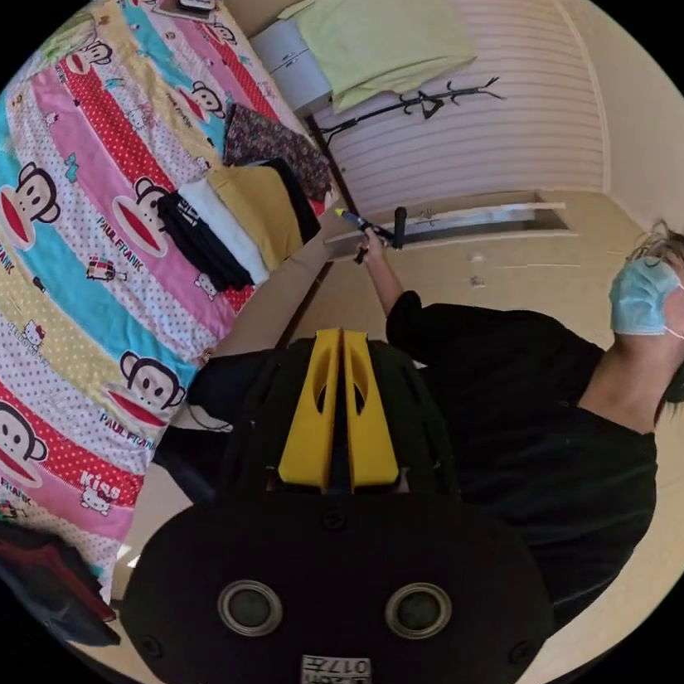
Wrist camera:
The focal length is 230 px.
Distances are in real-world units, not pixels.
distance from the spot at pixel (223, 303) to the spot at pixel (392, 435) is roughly 55.2 cm
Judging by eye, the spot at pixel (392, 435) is 7.2 cm from the camera.
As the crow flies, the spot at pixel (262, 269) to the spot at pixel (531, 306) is 98.0 cm.
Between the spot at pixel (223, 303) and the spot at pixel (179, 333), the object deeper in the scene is the spot at pixel (223, 303).
